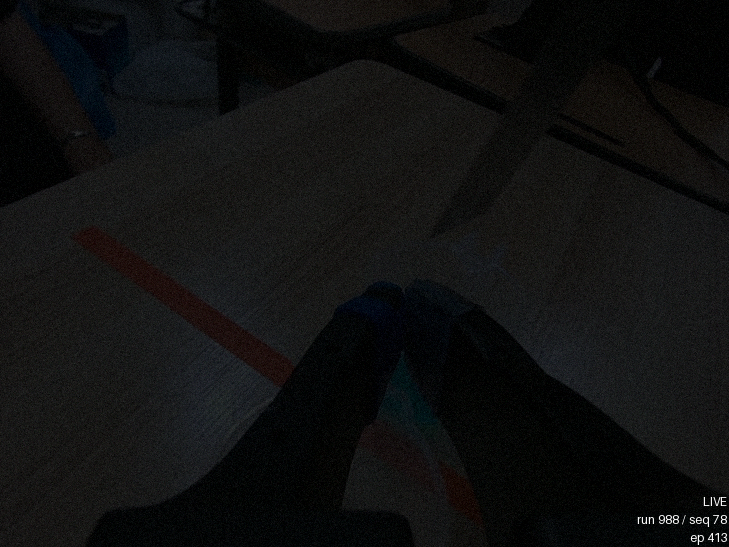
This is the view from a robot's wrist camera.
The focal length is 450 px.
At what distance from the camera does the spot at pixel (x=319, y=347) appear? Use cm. Around 9.1 cm.
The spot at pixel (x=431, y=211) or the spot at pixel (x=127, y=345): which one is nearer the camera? The spot at pixel (x=127, y=345) is closer.
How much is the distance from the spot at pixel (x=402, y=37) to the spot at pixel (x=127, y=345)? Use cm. Approximately 75.8 cm.
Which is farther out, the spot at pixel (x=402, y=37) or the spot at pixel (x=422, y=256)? The spot at pixel (x=402, y=37) is further away.
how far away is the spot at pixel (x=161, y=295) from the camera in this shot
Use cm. It's roughly 32.9 cm from the lens.
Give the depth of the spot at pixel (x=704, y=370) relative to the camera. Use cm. It's 38.0 cm away.
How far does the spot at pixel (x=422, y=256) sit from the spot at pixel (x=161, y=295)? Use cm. ~19.3 cm
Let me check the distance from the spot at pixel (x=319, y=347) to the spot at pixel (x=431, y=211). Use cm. About 39.1 cm, straight-line.
